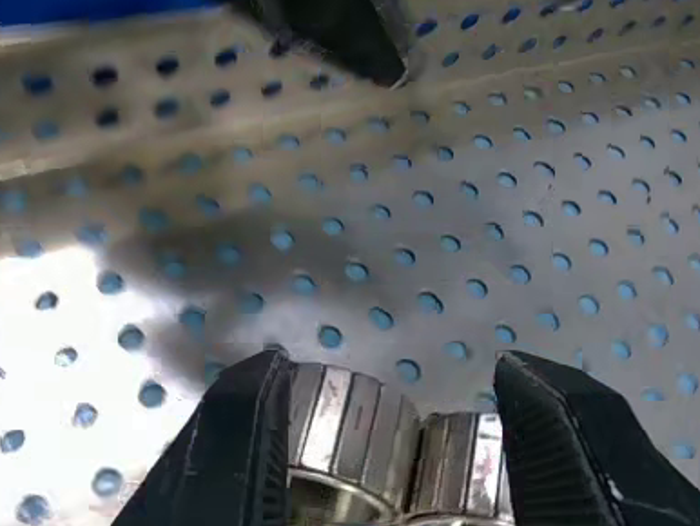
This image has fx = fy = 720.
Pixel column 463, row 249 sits 7.6 in from the camera.
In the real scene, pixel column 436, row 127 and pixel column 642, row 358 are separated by 3.3 in, point to point.
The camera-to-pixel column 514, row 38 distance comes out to 8.8 in.
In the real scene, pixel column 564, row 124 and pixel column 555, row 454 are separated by 6.6 in, point to point.
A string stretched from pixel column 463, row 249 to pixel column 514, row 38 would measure 2.9 in.
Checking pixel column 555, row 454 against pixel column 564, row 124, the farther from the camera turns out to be pixel column 564, row 124.
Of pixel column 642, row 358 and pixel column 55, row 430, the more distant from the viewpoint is pixel column 642, row 358.
